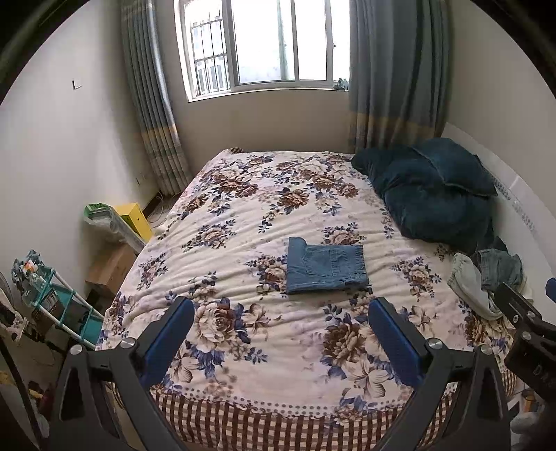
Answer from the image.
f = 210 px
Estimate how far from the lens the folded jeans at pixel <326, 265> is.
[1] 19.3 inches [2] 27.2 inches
2
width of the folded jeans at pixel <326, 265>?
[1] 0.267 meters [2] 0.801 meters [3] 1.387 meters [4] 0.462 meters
1
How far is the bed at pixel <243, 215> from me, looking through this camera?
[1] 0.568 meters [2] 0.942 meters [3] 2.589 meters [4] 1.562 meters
2
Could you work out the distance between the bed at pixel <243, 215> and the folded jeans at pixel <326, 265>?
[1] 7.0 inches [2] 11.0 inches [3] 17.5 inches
3
